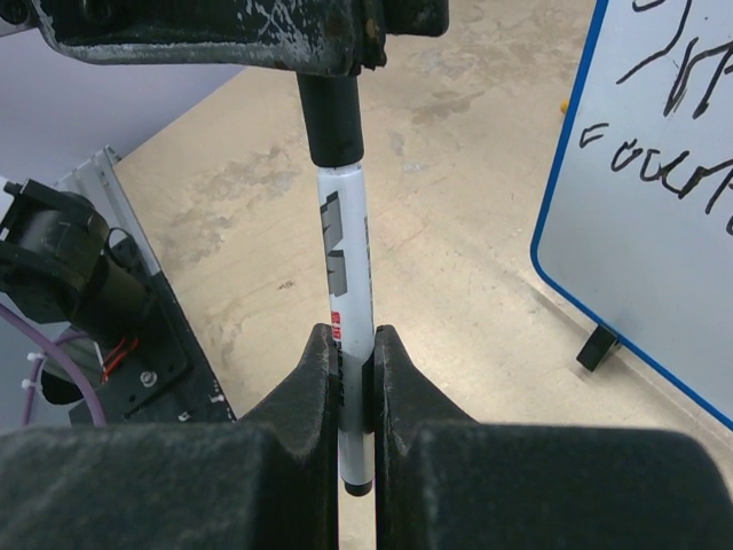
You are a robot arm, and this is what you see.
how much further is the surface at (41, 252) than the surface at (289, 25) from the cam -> Around 26.9 cm
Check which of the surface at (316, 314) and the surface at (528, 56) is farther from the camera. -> The surface at (528, 56)
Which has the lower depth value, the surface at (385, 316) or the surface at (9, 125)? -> The surface at (385, 316)
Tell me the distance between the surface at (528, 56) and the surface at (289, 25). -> Around 48.0 cm
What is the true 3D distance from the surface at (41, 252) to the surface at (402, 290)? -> Around 26.2 cm
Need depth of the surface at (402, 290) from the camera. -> Around 39.4 cm
